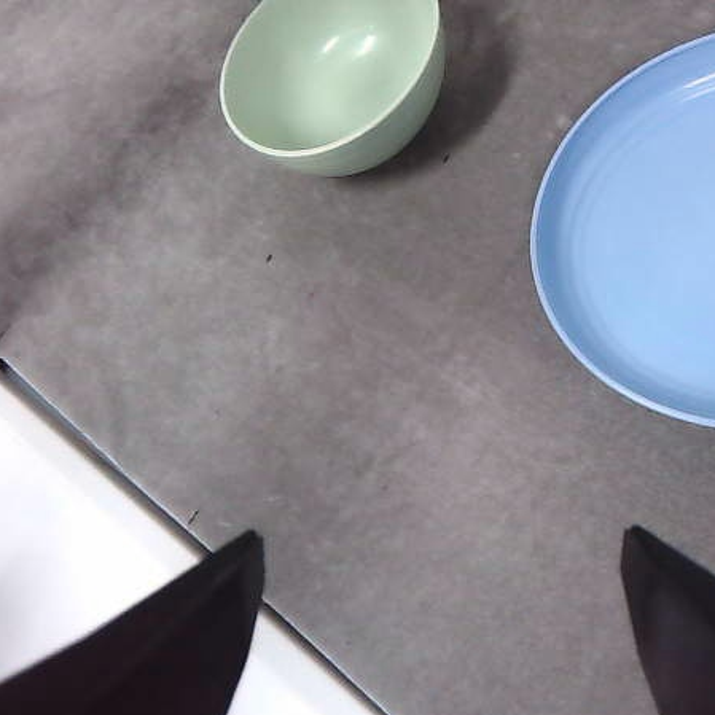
To land the fingertips on the bowl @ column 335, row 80, translate the gripper 68 mm to the left, 84 mm up and 399 mm forward.
Distance from the fingertips to the white edge strip: 397 mm.
